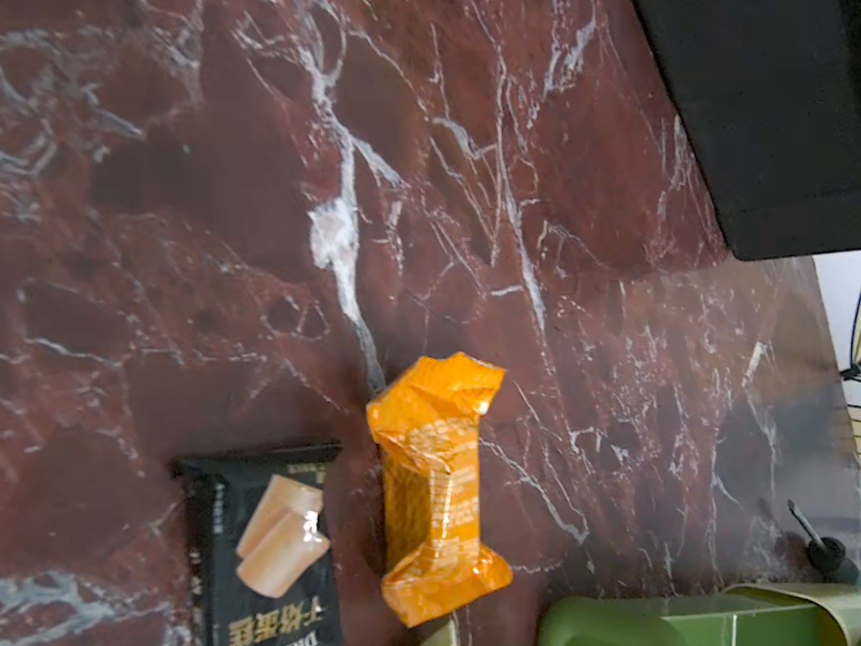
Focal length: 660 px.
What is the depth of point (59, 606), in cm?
16.6
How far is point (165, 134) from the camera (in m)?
0.189
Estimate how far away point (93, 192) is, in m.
0.175
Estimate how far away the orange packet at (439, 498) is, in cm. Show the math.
Physical size: about 8.5 cm
Edge pixels: (434, 358), (444, 615)
Apparent size = sqrt((444 - 434)^2 + (615 - 358)^2) = 257 px
Depth = focal length * physical size / apparent size = 660 * 8.5 / 257 = 21.8 cm
